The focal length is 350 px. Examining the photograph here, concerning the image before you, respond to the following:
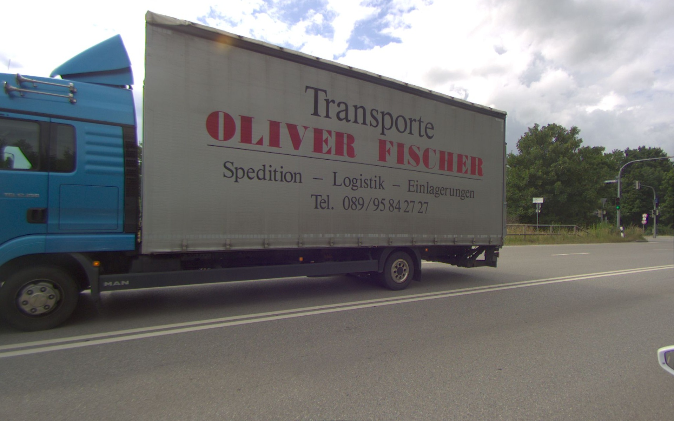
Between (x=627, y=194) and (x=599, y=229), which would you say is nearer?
(x=599, y=229)

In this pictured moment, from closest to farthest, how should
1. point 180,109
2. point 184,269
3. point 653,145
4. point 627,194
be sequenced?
point 180,109
point 184,269
point 627,194
point 653,145

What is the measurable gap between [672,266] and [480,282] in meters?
7.83

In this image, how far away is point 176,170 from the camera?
4.86 meters

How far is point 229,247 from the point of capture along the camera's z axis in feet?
17.4

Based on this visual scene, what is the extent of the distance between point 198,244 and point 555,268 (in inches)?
374

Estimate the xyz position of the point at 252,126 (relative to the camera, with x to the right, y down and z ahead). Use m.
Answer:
(-1.31, -1.25, 5.21)

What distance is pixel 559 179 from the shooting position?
1242 inches

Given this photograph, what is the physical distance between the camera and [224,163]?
517 cm

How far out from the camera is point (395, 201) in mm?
6653

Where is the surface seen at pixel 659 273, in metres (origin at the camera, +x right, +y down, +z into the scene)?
(8.78, 1.60, 9.48)

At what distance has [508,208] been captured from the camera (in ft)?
27.8

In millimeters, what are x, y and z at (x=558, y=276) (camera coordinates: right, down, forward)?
(5424, 1503, 8550)

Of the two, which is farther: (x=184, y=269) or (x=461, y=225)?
(x=461, y=225)

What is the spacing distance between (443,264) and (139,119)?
6.21m

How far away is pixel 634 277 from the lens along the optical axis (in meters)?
8.66

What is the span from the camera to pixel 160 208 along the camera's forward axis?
473 cm

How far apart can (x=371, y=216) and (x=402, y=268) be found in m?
1.89

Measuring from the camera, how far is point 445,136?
7413 mm

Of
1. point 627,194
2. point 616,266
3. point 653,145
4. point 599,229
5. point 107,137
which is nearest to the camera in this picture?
point 107,137

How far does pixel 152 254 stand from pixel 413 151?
4.90 metres

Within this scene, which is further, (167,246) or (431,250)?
(431,250)

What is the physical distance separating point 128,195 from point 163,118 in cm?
114
